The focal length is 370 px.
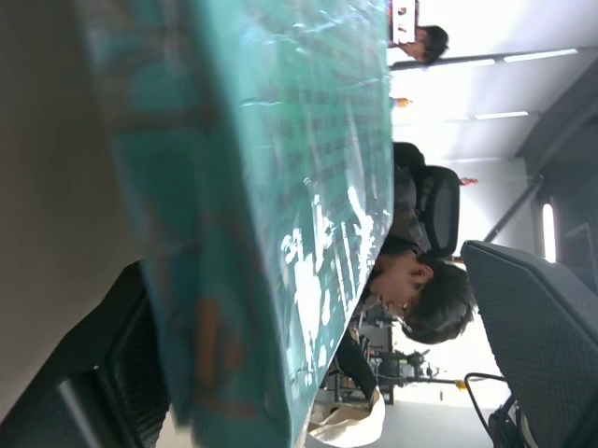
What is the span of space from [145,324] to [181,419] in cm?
1.9

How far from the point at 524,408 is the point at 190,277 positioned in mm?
73

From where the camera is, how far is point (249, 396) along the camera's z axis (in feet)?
0.206

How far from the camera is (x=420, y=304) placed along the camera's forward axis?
2.916 feet

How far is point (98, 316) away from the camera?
2.51 inches

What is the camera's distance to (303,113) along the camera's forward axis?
0.087 m

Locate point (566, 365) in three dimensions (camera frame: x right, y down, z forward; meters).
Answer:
(0.046, 0.024, 0.063)

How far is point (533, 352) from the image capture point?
0.071m

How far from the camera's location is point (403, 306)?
2.971 ft

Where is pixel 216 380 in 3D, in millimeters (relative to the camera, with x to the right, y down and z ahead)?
(-14, 26, 62)

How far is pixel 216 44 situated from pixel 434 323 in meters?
0.920

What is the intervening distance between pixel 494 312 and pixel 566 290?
0.072ft

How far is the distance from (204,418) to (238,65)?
61 mm

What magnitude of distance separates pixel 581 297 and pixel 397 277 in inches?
34.67

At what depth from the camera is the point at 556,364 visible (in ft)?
0.212

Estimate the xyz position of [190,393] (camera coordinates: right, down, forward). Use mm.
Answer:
(-19, 30, 64)

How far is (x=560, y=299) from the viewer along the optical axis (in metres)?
0.065

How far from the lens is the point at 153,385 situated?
0.214 feet
